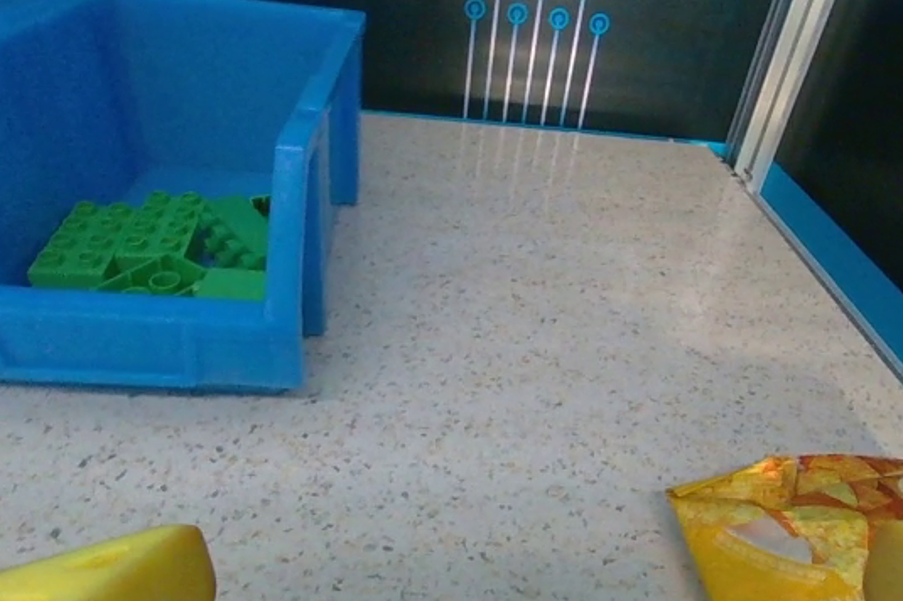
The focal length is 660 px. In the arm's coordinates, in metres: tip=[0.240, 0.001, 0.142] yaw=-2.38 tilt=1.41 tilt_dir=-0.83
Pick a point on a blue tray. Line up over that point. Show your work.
Blue tray: pixel (129, 92)
Going straight down, the gripper lands: below the picture
Error right in the picture ≈ -0.234 m
Error up in the picture ≈ 0.341 m
Picture right, in the arm's axes = (cos(yaw), sin(yaw)) = (cos(-2.38), sin(-2.38)) = (-0.724, -0.690)
Picture up, in the arm's axes = (-sin(yaw), cos(yaw)) = (0.690, -0.724)
Move = error right * picture right + error up * picture up = -0.234 * (-0.724, -0.690) + 0.341 * (0.690, -0.724) = (0.405, -0.085) m
Goal = tip + move = (0.240, 0.001) + (0.405, -0.085) = (0.645, -0.084) m
Length of the move = sqrt(0.405^2 + (-0.085)^2) = 0.414 m
Lined up before the move (within 0.02 m)? 0.414 >= 0.02, so no
